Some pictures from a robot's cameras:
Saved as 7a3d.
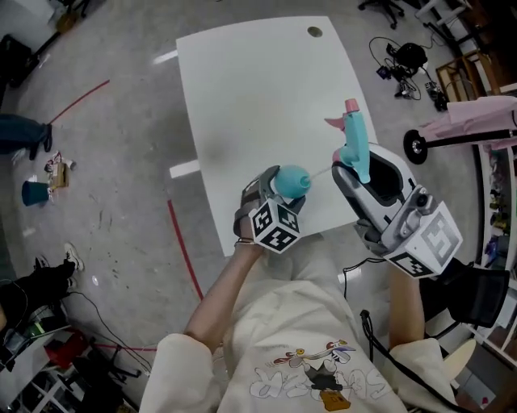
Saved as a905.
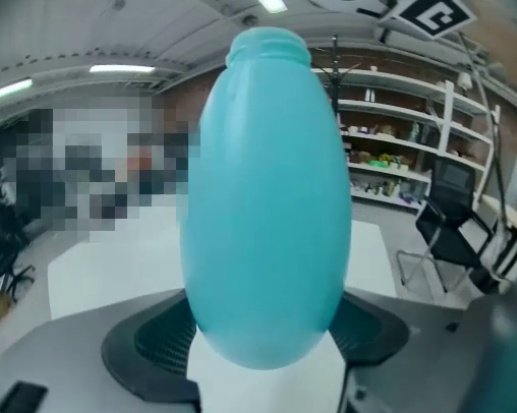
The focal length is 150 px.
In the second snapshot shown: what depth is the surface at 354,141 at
I'd say 86.2 inches.
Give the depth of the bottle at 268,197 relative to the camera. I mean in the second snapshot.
The depth is 1.7 inches.
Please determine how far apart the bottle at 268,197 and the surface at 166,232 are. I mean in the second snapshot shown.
~17.4 inches
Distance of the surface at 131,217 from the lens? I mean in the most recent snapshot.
About 18.7 inches from the camera.
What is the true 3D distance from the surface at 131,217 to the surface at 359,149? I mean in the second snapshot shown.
Around 115.2 inches.
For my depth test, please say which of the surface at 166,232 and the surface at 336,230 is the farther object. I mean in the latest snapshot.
I think the surface at 166,232.
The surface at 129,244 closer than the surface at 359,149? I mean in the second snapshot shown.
yes
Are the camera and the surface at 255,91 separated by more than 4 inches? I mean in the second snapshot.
no
